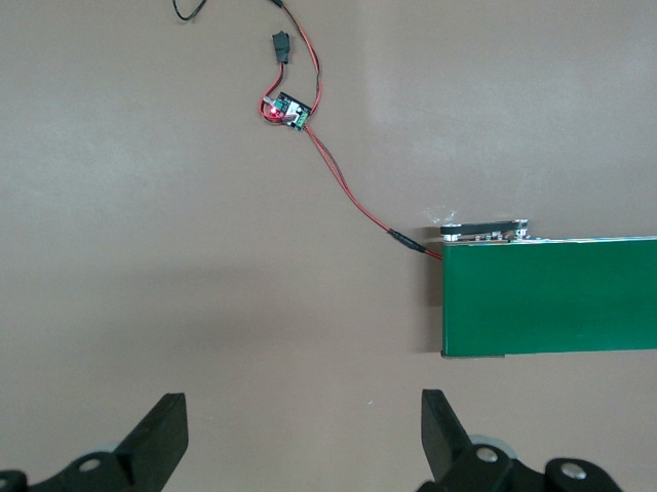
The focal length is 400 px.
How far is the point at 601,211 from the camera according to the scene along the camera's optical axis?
0.562 m

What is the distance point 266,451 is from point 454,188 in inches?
19.67

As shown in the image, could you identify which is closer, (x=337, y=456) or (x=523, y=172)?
(x=523, y=172)

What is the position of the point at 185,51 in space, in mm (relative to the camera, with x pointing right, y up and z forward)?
(-202, 275, 546)

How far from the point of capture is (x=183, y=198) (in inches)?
22.69

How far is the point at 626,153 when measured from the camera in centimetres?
54.9

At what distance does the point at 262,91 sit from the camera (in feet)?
1.809

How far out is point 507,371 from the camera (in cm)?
60.1

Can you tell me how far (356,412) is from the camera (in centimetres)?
61.7

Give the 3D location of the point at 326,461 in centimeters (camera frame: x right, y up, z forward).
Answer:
(-0.8, -33.7, 63.0)

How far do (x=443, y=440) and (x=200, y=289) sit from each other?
0.529m

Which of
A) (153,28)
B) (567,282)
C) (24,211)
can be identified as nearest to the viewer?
(567,282)

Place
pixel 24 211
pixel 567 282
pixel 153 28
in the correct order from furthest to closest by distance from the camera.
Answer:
pixel 24 211 > pixel 153 28 > pixel 567 282

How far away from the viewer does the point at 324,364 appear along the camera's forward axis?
1.991 ft

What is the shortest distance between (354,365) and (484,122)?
1.308 feet

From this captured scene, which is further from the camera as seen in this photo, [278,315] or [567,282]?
[278,315]

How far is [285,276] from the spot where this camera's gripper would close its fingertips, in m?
0.430

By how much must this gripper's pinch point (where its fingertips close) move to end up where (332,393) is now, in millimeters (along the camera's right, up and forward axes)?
(11, -158, 449)

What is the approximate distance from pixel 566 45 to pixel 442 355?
1.476 feet

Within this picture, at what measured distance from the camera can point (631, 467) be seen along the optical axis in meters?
0.616

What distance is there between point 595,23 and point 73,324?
863mm

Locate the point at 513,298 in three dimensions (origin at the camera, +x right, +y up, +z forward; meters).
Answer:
(0.236, -0.063, 0.514)

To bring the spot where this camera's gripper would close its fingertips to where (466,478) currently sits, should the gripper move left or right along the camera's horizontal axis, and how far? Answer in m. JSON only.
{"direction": "right", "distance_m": 0.043}

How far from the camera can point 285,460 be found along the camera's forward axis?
0.632 metres

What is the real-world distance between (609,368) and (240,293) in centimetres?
56.6

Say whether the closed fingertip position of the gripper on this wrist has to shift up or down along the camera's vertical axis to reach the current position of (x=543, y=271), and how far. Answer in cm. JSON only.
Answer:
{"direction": "up", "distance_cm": 3.6}
